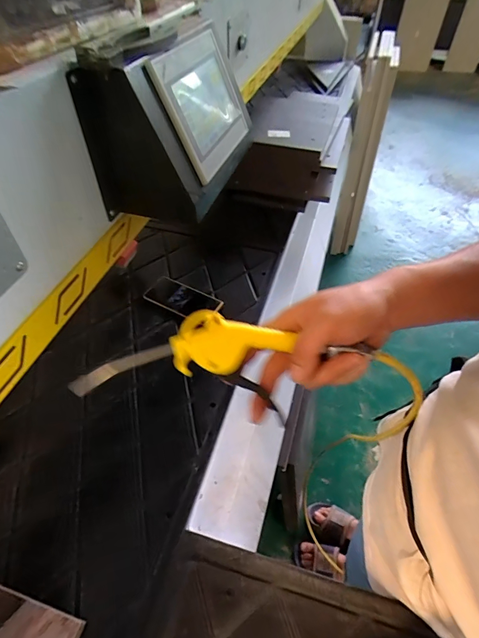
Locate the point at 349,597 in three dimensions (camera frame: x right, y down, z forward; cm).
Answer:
(13.7, 34.6, 44.9)

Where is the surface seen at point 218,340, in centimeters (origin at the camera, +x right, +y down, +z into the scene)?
(-1.8, 1.9, 32.2)

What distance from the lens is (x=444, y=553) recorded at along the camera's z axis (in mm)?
302

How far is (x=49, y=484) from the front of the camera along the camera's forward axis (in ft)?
1.78

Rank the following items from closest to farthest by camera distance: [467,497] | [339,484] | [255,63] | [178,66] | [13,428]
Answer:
1. [467,497]
2. [178,66]
3. [13,428]
4. [255,63]
5. [339,484]

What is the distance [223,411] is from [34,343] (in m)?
0.33

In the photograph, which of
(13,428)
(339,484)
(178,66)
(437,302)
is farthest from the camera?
(339,484)

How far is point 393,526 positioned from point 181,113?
1.886 feet

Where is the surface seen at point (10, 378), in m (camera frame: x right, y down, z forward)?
(-0.243, 0.064, 0.385)

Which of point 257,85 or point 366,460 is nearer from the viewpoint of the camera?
point 257,85

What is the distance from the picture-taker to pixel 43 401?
65.2cm

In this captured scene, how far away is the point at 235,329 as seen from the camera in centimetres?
32.7

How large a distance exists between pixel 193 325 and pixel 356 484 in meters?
1.31

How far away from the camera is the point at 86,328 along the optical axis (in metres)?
0.74

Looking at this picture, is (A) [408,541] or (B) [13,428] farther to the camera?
(B) [13,428]

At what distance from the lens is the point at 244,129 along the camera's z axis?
23.93 inches

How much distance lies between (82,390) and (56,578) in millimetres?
322

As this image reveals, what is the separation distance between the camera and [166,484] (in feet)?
1.82

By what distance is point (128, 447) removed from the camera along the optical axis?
0.59m

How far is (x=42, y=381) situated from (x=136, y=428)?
208 mm

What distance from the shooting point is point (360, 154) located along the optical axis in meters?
1.84

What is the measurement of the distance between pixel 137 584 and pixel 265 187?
2.925 ft

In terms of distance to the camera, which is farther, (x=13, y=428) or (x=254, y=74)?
(x=254, y=74)
